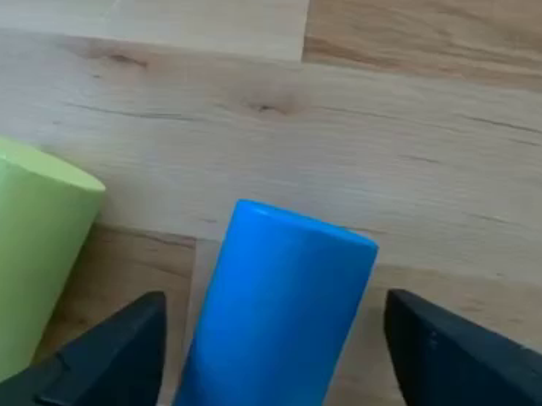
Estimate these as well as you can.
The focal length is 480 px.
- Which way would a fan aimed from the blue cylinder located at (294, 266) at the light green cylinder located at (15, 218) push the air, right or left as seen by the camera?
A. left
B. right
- A
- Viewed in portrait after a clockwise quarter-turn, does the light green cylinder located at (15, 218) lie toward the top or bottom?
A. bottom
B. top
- B
